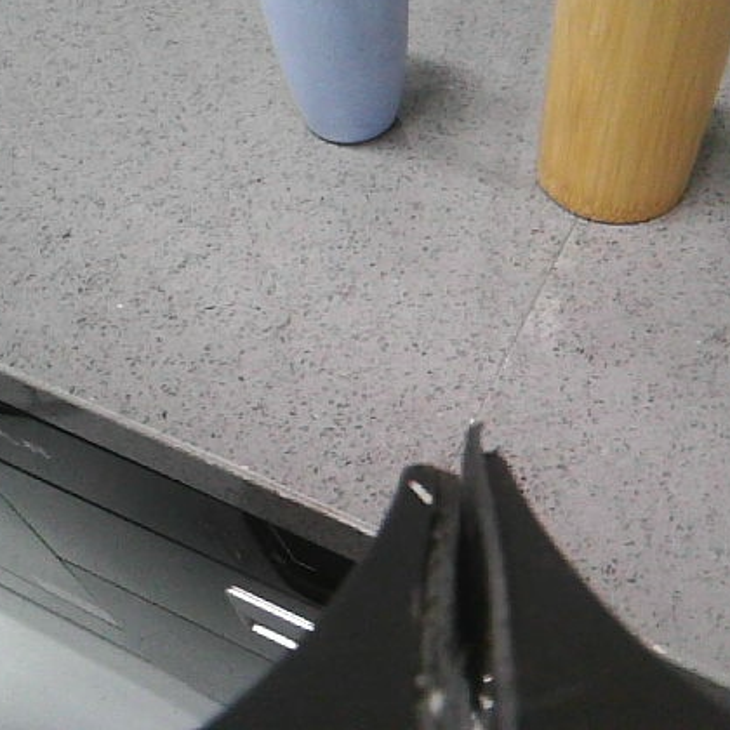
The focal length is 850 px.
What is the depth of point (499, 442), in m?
0.36
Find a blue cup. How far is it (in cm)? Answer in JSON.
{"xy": [336, 30], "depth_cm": 41.0}
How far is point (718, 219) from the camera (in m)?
0.44
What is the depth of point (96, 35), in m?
0.55
